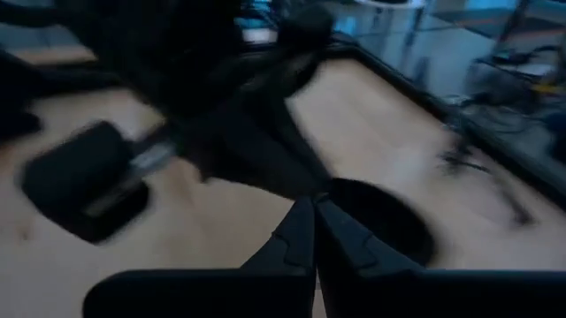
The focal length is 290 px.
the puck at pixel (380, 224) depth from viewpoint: 13.1 cm.
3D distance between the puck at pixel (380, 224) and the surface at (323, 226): 5.9 cm.
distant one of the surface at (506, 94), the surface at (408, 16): The surface at (408, 16).
